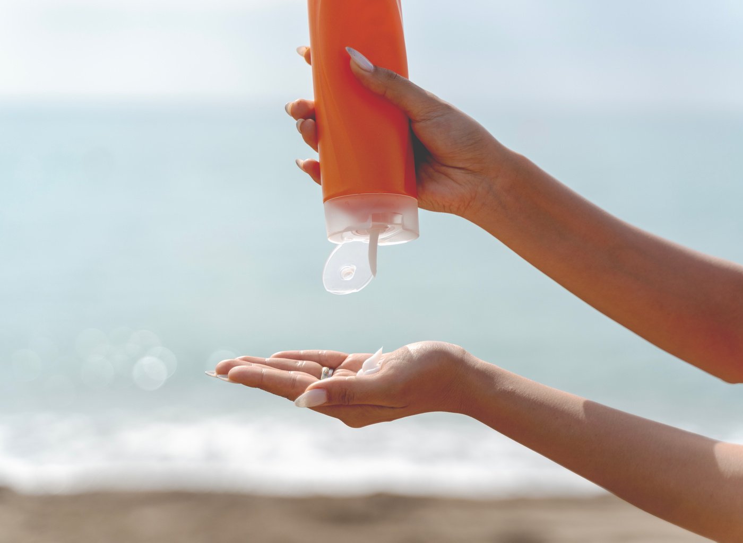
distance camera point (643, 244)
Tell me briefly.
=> Maybe 67.2 cm.
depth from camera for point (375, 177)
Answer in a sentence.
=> I'd estimate 60.1 cm.
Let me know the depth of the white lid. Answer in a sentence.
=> The white lid sits about 62.7 cm away.
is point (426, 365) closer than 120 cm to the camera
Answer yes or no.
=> yes
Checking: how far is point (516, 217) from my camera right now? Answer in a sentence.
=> Its depth is about 67.9 cm.
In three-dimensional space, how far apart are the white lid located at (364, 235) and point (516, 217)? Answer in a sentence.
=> It comes to 11.7 cm.
